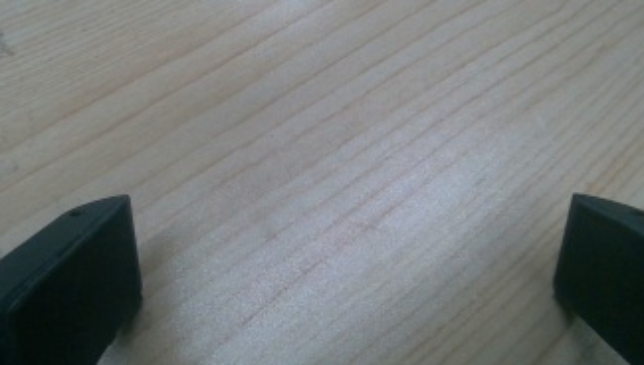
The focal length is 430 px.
Depth-wise, which is further back, the spot at (363, 316) or the spot at (98, 22)?
The spot at (98, 22).

Measure the spot at (98, 22) to the spot at (72, 112), straight line.
Approximately 3.4 cm.

Tell me the distance from the viewpoint to the spot at (72, 112).
Approximately 12.0 cm.

Which of the spot at (296, 66) or the spot at (421, 248) is the shorter distance from the camera?
The spot at (421, 248).

Camera-to-spot at (389, 248) range?
Approximately 10.7 cm.

What is the distance between the spot at (389, 248) and the spot at (296, 66), measured point to point?
Approximately 6.1 cm.

